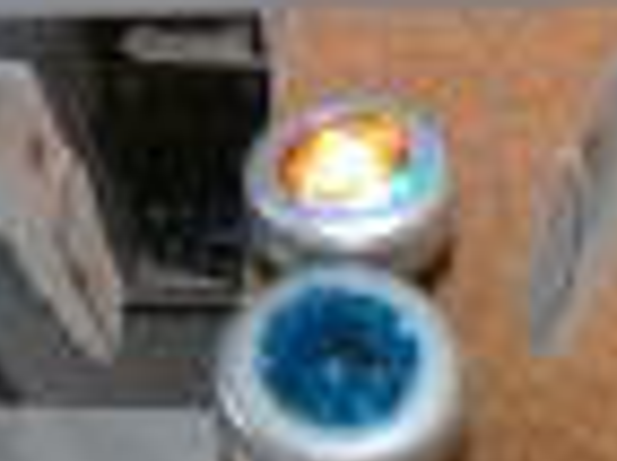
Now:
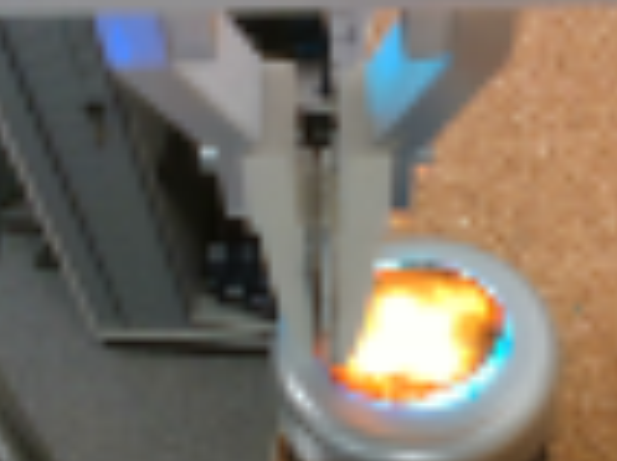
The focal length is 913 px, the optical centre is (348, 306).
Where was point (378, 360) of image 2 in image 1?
[321, 179]
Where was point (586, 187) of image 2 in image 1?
[478, 70]
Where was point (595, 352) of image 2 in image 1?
[486, 187]
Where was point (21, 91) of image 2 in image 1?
out of view
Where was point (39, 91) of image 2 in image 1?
out of view
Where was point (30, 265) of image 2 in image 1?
out of view
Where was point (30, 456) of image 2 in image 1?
out of view
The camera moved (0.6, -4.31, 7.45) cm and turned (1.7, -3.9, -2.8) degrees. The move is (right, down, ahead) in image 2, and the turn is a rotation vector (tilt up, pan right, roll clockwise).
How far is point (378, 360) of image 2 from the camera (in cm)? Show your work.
Same point in image 1: (321, 179)
Lens distortion: small
With the camera's turn undone = (321, 179) rotated by (-1.7, 3.9, 2.8) degrees = (389, 207)
Shift in y = 207 - 360 = -153 px
Pixels from centre = 207 - 306 = -99 px
Depth = (focal length * move down - pixels from centre * move ahead) / shift = (913 * (-4.31) - (-99) * 7.45) / (-153) = (-3935.03 - (-737.55)) / (-153) = -3197.48 / (-153) = 20.9 cm
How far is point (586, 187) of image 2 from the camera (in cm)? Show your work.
Same point in image 1: (478, 70)
Lens distortion: small
With the camera's turn undone = (478, 70) rotated by (-1.7, 3.9, 2.8) degrees = (552, 104)
Shift in y = 104 - 187 = -83 px
Pixels from centre = 104 - 306 = -202 px
Depth = (focal length * move down - pixels from centre * move ahead) / shift = (913 * (-4.31) - (-202) * 7.45) / (-83) = (-3935.03 - (-1504.9)) / (-83) = -2430.13 / (-83) = 29.3 cm
